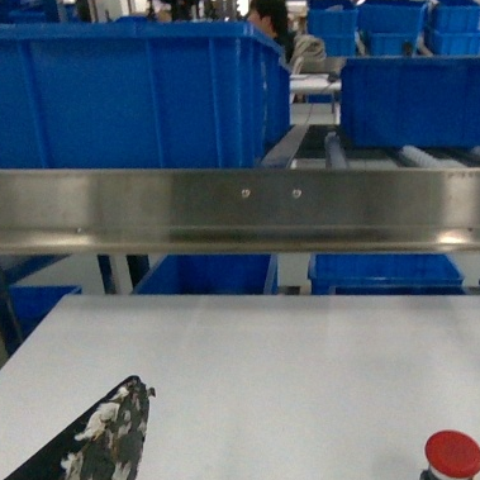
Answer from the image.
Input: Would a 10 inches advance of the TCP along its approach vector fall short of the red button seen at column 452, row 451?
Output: no
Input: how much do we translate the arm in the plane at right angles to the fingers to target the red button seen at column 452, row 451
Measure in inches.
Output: right by 3.3 inches and down by 8.1 inches
